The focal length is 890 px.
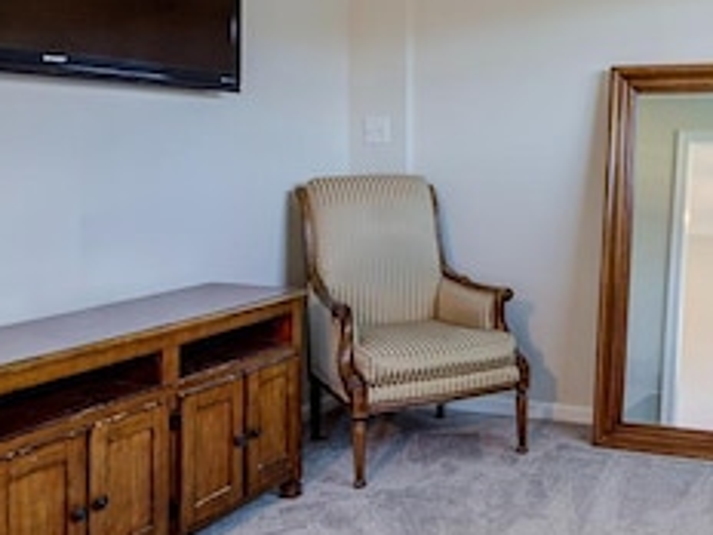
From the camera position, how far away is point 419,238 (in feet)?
12.3

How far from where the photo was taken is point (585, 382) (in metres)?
3.69

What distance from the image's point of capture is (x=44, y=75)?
261cm

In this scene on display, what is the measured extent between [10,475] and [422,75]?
2353 millimetres

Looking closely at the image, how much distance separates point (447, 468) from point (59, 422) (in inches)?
55.7

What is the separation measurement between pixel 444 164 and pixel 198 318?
157 centimetres

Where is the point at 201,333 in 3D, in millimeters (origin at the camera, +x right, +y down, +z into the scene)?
(-415, 170, 2718)

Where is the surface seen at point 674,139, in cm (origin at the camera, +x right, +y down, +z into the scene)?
(126, -50, 335)

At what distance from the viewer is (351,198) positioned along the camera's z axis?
3.67 meters

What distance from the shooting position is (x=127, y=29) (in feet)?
9.21

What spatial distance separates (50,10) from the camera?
2569 mm

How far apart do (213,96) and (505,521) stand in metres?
1.76

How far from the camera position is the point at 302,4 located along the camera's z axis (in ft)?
12.2

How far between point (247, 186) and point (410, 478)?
4.05 ft

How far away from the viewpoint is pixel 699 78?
10.7 ft

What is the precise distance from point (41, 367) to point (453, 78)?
2181 millimetres

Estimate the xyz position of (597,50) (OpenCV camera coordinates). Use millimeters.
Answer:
(993, -891, 3491)

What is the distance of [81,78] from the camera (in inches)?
108
